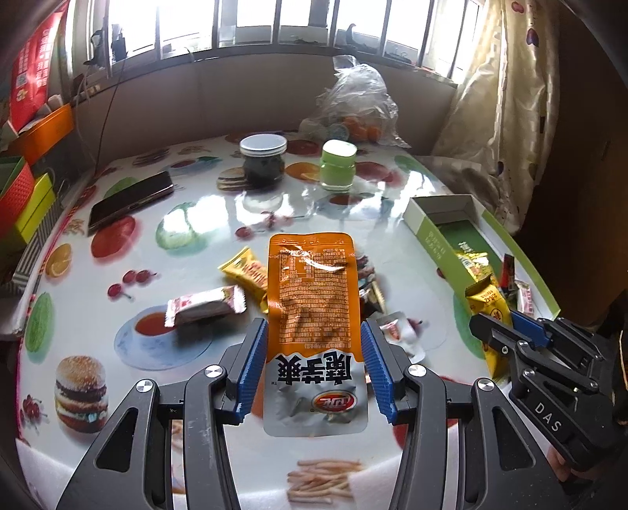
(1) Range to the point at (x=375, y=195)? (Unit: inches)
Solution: approx. 13.9 in
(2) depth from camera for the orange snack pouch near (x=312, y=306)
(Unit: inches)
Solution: approx. 5.0 in
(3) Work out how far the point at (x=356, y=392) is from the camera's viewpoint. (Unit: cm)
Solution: approx. 10.9 cm
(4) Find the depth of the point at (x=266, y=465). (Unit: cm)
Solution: approx. 13.0 cm
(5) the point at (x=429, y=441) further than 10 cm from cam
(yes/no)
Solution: no
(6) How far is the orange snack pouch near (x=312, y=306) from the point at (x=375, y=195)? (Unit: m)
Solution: approx. 0.276 m
